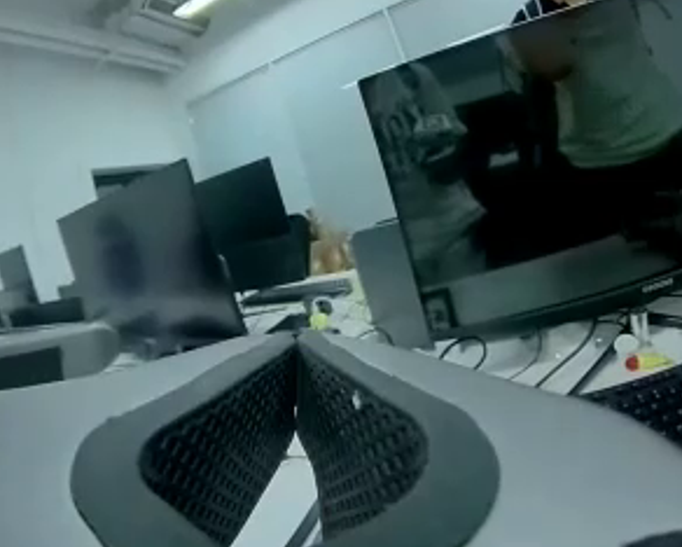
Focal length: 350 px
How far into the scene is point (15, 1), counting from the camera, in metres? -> about 1.582 metres
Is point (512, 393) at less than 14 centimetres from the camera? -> yes
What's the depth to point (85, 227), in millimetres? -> about 752 millimetres
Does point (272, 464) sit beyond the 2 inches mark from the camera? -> yes
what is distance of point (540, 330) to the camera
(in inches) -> about 22.2 inches
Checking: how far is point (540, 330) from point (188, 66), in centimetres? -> about 388.3 centimetres
